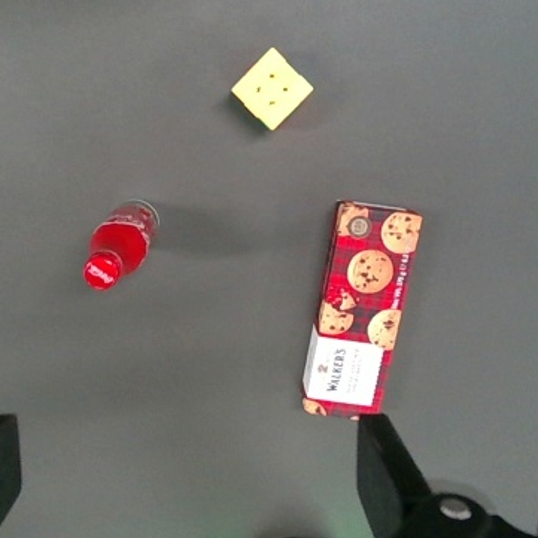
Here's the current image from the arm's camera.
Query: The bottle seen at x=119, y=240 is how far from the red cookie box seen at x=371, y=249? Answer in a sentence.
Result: My estimate is 10.4 inches.
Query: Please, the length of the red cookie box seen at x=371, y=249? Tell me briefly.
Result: Roughly 9.3 inches.
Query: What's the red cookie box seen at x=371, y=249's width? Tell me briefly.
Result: Best guess: 3.4 inches.
